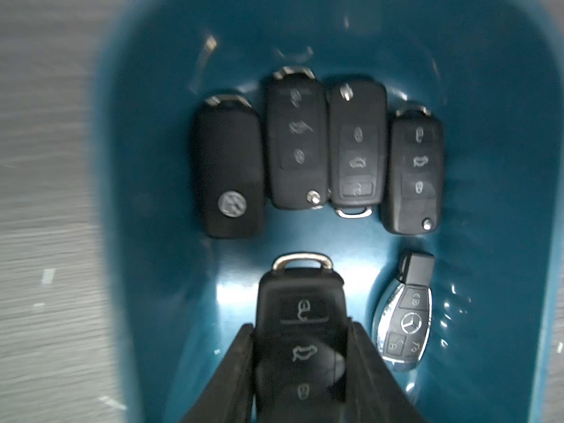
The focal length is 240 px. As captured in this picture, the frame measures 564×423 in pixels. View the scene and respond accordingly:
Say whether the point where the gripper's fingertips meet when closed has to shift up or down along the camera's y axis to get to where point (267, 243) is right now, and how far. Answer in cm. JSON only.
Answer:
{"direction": "up", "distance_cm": 3.1}

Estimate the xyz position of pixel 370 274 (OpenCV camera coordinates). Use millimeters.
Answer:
(56, 37, 146)

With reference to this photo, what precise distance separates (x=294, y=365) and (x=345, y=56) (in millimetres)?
124

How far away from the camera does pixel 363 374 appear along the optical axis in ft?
0.22

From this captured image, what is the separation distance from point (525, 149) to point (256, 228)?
0.12 m

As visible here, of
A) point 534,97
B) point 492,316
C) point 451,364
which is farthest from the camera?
point 451,364

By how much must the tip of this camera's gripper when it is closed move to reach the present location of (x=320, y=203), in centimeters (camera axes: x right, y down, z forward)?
(1.4, -5.1, 2.1)

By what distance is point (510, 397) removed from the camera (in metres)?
0.10

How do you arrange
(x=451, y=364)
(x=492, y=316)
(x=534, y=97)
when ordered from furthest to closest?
(x=451, y=364) → (x=492, y=316) → (x=534, y=97)

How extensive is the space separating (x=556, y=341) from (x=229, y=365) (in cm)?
25.7

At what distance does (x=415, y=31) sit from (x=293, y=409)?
0.451 ft

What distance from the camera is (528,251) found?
3.50 inches

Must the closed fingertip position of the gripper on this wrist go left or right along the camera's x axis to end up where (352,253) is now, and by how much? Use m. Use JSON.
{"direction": "right", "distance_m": 0.038}

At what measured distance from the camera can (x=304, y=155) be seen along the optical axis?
0.11 metres

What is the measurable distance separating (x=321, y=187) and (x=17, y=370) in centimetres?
19.4

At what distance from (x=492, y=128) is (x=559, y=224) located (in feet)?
0.14

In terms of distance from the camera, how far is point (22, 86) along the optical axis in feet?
0.40

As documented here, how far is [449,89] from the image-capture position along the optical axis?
0.11 metres

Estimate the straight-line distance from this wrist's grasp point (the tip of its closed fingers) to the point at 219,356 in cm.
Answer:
7.0

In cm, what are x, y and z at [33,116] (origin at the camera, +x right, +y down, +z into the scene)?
(-12.3, -4.5, 12.4)

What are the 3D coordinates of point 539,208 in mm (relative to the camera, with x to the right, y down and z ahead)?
(98, -1, 84)

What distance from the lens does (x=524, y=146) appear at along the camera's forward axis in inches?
3.40

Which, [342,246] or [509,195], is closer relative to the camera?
[509,195]

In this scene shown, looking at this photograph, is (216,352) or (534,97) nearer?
(534,97)

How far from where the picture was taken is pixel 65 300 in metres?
0.14

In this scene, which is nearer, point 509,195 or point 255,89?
point 509,195

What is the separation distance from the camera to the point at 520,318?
9.4 centimetres
